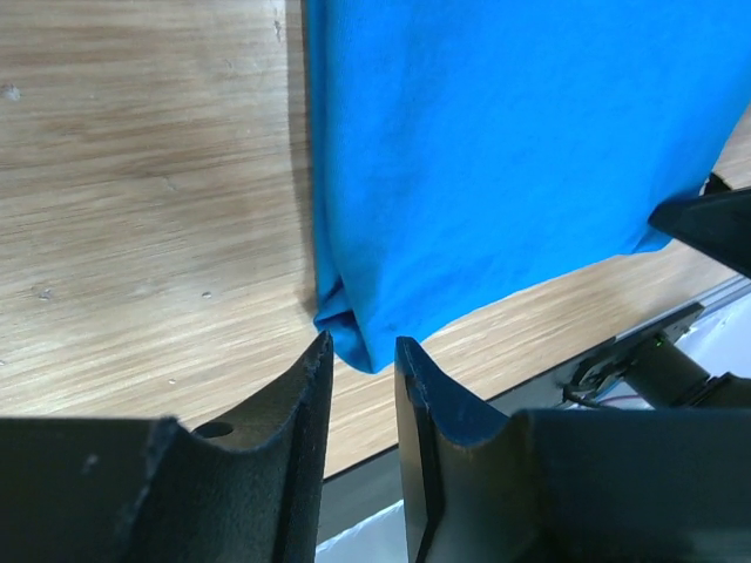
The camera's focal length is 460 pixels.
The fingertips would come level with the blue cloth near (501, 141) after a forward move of 5.5 cm.
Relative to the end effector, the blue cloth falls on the right.
